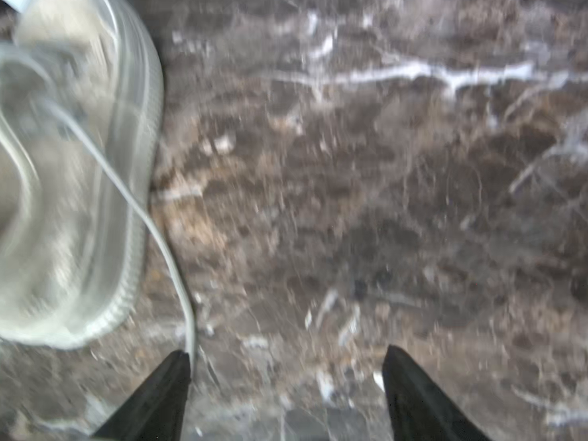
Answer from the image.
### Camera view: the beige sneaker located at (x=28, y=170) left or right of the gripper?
Hmm, left.

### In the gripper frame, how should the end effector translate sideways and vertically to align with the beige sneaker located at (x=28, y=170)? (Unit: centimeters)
Move the gripper 12.5 cm left and 4.5 cm up.

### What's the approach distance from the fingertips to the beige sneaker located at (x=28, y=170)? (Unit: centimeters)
Still 6.1 cm.

